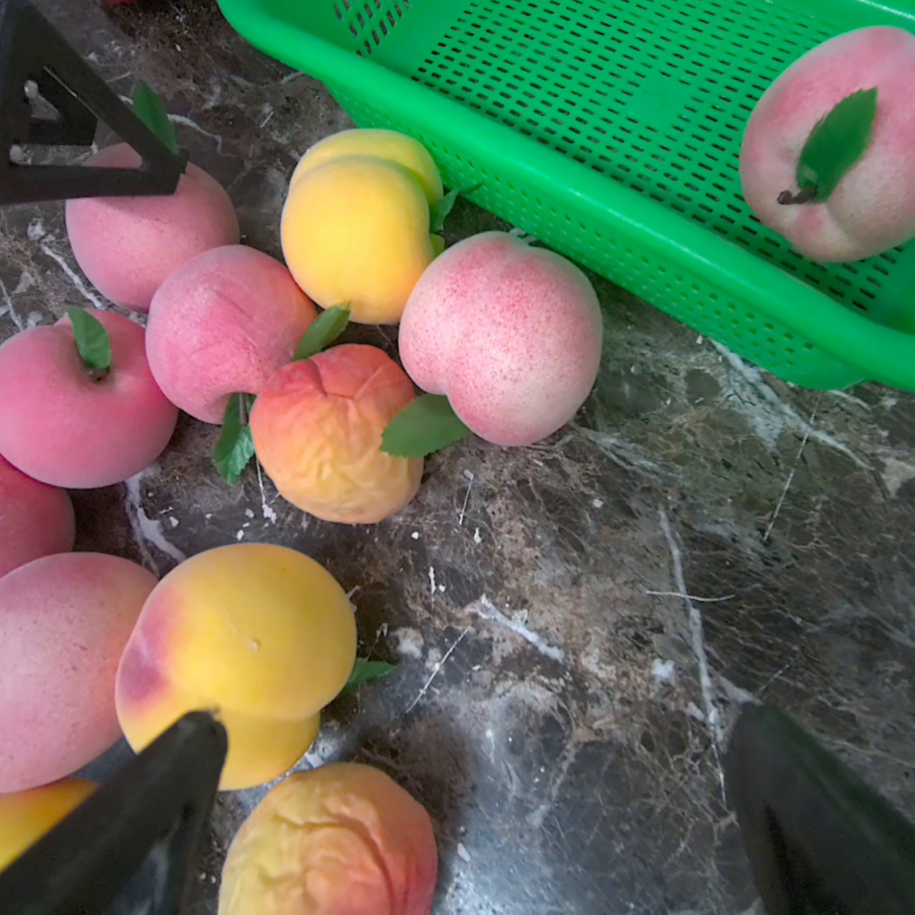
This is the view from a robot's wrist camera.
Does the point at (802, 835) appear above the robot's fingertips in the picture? Nope.
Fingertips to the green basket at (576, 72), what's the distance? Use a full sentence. The straight-line distance between the gripper tips and the green basket is 32.3 cm.
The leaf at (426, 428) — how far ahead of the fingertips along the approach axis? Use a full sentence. Ignoring sideways offset, the leaf at (426, 428) is ahead of the fingertips along the gripper's pointing direction by 12.9 cm.
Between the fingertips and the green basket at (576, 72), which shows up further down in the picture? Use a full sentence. In the picture, the fingertips appear further down.
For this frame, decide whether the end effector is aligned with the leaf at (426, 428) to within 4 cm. yep
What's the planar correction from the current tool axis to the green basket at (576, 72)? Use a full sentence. It's 5.2 cm right and 11.7 cm up in the gripper's frame.
